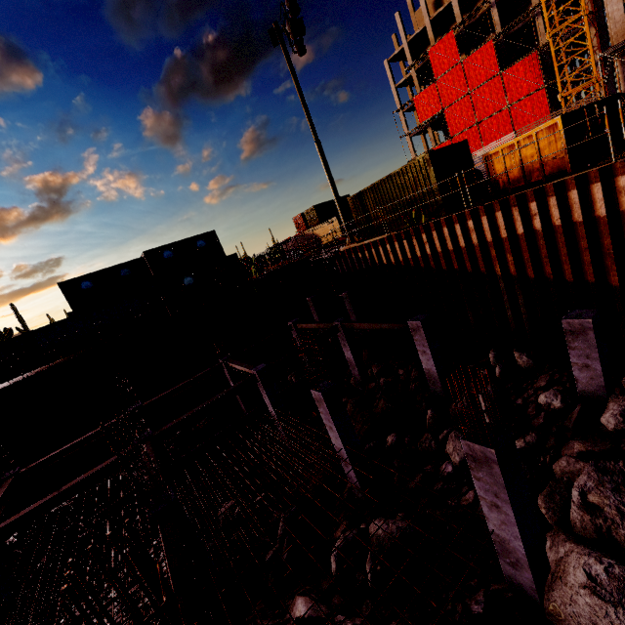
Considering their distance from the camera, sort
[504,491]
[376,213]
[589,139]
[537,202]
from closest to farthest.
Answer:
[504,491] < [589,139] < [537,202] < [376,213]

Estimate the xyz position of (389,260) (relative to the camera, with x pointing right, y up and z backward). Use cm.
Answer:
(370, 252, -1507)

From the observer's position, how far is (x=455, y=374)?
13.1 meters

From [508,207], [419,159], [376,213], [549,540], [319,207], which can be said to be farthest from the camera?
[319,207]

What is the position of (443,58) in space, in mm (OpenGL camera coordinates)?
(17876, 34623, -42531)

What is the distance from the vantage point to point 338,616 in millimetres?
7152

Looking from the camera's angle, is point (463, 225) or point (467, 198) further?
point (467, 198)

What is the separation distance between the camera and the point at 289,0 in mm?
13875

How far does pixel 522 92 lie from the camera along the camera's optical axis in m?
37.7

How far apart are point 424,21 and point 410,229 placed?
2168 inches

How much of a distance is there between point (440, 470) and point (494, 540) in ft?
13.7

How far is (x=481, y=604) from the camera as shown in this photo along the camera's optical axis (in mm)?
6406

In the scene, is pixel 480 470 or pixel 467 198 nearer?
pixel 480 470

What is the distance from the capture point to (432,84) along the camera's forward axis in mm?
45000

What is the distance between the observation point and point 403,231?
13.6 meters

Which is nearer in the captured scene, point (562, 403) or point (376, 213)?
point (562, 403)

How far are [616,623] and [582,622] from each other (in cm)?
67

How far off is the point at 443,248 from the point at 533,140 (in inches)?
169

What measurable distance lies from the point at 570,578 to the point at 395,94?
62.2 m

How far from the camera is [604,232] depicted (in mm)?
8594

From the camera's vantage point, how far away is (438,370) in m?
12.3

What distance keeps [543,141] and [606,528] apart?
10.3 metres

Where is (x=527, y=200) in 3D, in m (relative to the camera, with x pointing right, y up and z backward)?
(6.71, 3.48, -9.73)
